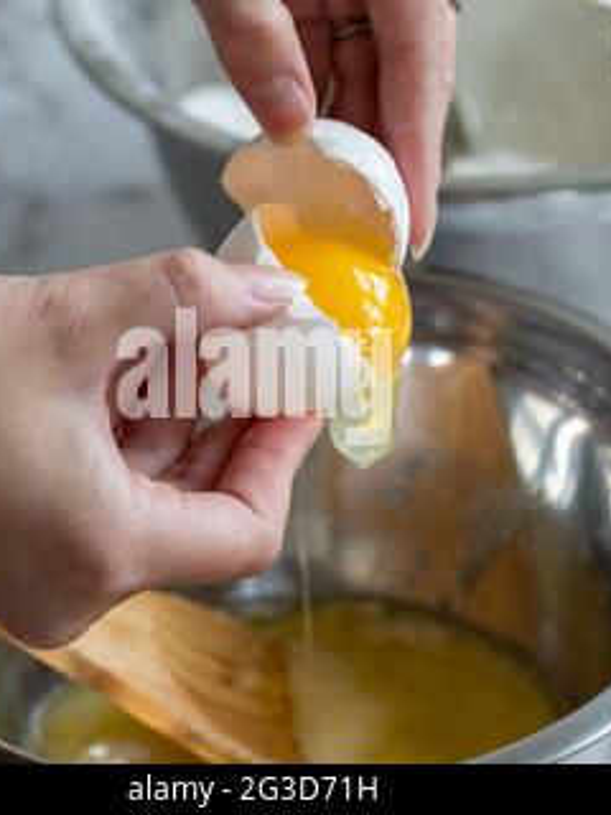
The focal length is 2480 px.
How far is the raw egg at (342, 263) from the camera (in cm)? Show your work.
Edge pixels: (342, 121), (349, 461)
Actual size: about 7.8 cm
Size in pixels = sqrt((349 - 342)^2 + (461 - 121)^2) = 340 px
Distance from the camera = focal length * actual size / size in pixels = 2480 * 7.8 / 340 = 56.9 cm
